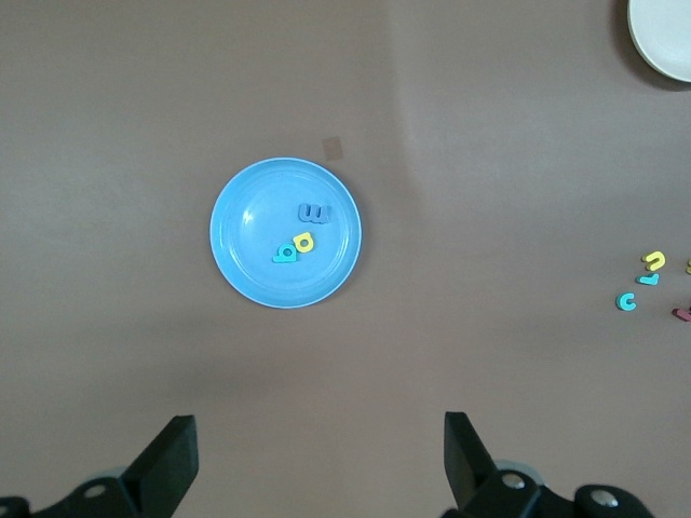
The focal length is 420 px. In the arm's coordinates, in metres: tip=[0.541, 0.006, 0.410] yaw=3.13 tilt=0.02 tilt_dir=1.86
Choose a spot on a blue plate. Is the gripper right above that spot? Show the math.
Blue plate: at (243, 248)
Spot straight below the gripper: (339, 279)
Error right in the image: about -0.130 m
Error up in the image: about 0.041 m
Image right, in the arm's axes = (cos(yaw), sin(yaw)) = (cos(3.13), sin(3.13)) = (-1.000, 0.012)
Image up, in the arm's axes = (-sin(yaw), cos(yaw)) = (-0.012, -1.000)
Move = error right * image right + error up * image up = -0.130 * (-1.000, 0.012) + 0.041 * (-0.012, -1.000) = (0.130, -0.043) m
New position = tip + move = (0.541, 0.006) + (0.130, -0.043) = (0.671, -0.037) m
Length of the move = sqrt(0.130^2 + (-0.043)^2) = 0.137 m
Lined up (within 0.02 m)? 0.137 >= 0.02, so no
